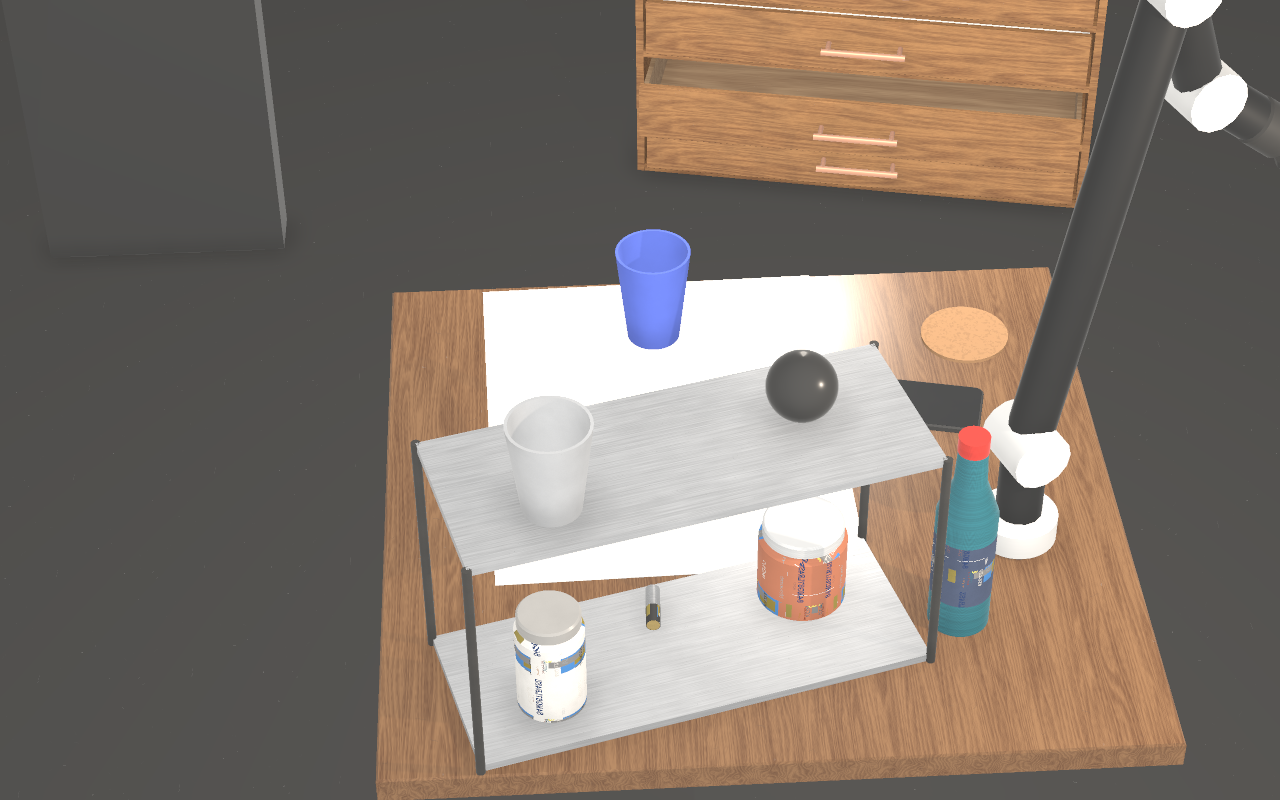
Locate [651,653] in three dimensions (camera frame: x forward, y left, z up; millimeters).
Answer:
(2485, -11, -243)

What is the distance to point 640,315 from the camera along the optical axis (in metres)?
2.822

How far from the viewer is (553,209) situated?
4.429 m

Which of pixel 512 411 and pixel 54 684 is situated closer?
pixel 512 411

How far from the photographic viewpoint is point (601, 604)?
253.7 centimetres

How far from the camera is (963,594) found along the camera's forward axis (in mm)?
2473

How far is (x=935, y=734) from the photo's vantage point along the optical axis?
2413 mm

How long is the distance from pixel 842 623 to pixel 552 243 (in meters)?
1.932

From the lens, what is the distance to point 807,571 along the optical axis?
246.6cm

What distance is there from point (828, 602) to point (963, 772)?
0.701ft

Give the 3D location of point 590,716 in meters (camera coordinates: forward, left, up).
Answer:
(2.423, 0.046, -0.296)

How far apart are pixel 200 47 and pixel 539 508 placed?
204.6 cm

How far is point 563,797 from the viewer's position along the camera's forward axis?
341.1 cm

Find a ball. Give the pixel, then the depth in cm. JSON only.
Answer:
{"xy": [801, 386], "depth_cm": 231.8}

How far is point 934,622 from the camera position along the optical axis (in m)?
2.448

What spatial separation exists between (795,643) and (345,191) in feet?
7.125

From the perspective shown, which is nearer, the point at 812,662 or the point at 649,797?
the point at 812,662

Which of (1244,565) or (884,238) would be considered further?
(884,238)

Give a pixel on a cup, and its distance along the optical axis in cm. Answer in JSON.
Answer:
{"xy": [653, 285], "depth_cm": 278.6}
